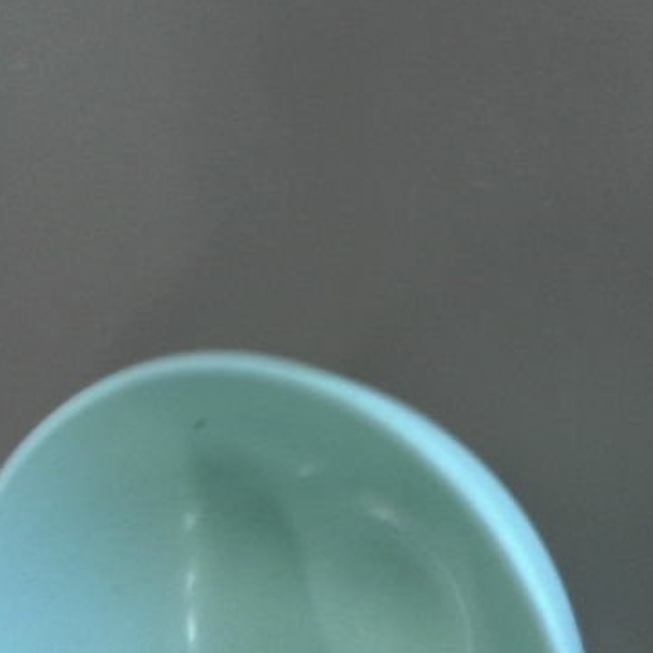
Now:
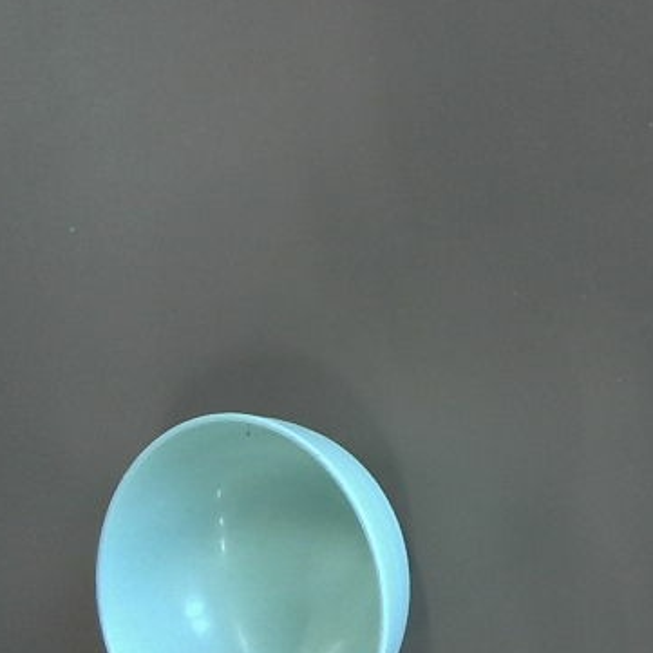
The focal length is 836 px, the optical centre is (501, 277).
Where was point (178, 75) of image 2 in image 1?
out of view
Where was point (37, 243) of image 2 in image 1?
out of view
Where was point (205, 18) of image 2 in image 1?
out of view
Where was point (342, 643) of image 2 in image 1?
out of view
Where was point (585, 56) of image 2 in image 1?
out of view
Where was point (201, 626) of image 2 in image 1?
out of view
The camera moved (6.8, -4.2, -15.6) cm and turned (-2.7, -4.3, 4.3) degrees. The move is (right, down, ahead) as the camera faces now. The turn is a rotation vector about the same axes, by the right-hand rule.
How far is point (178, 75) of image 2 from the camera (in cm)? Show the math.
Match in image 1: out of view, so can't triangulate
Depth ≈ 40.5 cm
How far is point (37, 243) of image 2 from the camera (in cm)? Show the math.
Match in image 1: out of view, so can't triangulate
Depth ≈ 43.6 cm
